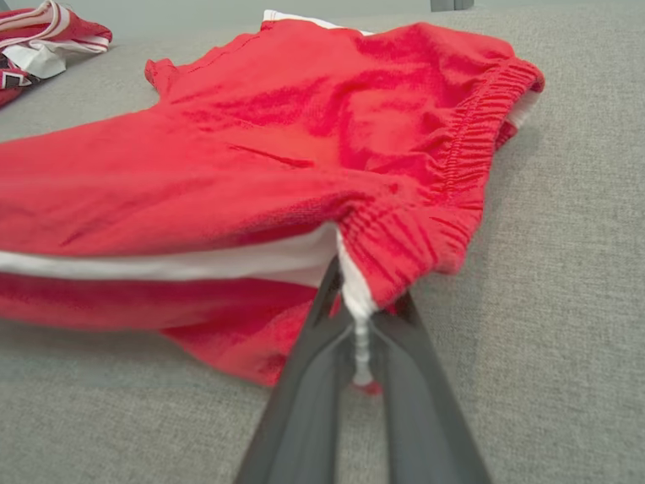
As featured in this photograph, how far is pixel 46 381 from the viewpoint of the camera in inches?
7.52

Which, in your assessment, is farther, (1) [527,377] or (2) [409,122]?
(2) [409,122]

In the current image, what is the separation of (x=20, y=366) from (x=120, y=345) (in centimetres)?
5.5

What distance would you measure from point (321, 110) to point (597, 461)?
201mm

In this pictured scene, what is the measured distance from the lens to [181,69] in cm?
33.1

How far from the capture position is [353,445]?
0.139 metres

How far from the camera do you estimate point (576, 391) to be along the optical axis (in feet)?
0.422

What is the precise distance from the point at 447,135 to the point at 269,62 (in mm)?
180

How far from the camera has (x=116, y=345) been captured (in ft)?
0.622

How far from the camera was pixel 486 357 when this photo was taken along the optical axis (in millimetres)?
142

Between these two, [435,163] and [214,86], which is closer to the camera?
[435,163]

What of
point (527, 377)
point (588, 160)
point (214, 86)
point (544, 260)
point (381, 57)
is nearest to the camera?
point (527, 377)

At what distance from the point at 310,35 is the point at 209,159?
148 millimetres

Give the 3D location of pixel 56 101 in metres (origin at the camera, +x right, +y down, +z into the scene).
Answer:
(-0.241, -0.127, 0.381)

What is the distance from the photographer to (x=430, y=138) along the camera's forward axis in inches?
6.65

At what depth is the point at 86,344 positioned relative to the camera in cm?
19.5

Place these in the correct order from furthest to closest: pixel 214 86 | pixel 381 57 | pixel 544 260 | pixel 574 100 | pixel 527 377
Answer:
pixel 214 86, pixel 381 57, pixel 574 100, pixel 544 260, pixel 527 377

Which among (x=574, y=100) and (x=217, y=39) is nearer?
(x=574, y=100)

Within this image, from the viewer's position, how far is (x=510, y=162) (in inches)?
7.58

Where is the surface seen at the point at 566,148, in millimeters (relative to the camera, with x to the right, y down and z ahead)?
(118, -45, 191)

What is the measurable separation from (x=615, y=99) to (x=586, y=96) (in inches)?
0.57

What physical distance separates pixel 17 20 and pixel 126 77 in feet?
0.485

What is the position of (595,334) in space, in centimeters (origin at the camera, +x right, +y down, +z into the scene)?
(9.4, 3.2, 13.7)
